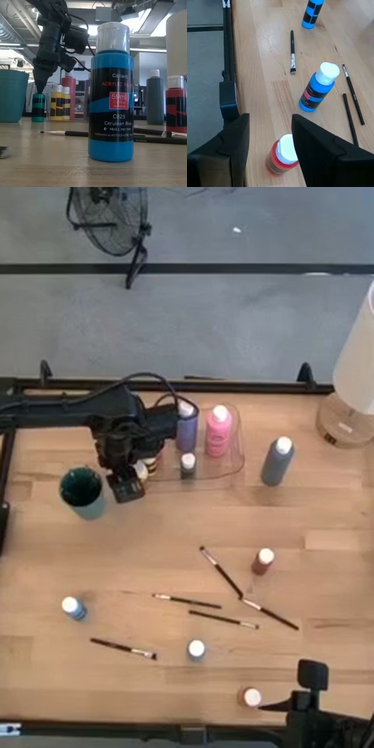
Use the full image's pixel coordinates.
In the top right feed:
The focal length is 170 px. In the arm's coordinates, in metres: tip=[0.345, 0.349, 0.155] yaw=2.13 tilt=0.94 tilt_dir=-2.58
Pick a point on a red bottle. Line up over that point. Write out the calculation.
Red bottle: pixel (282, 154)
Going straight down, the gripper lands at: (262, 167)
Gap right in the picture ≈ 0.014 m
Gap up in the picture ≈ -0.004 m
Picture right, in the arm's axes = (cos(yaw), sin(yaw)) = (cos(2.13), sin(2.13)) = (-0.531, 0.848)
Picture up, in the arm's axes = (-sin(yaw), cos(yaw)) = (-0.848, -0.531)
Move = gap right × picture right + gap up × picture up = 0.014 × (-0.531, 0.848) + (-0.004) × (-0.848, -0.531) = (-0.004, 0.014) m
Target = tip + move = (0.345, 0.349) + (-0.004, 0.014) = (0.341, 0.363) m
Distance to move = √((-0.004)² + 0.014²) = 0.015 m
Already lined up (within 0.02 m)? 0.015 < 0.02, so yes
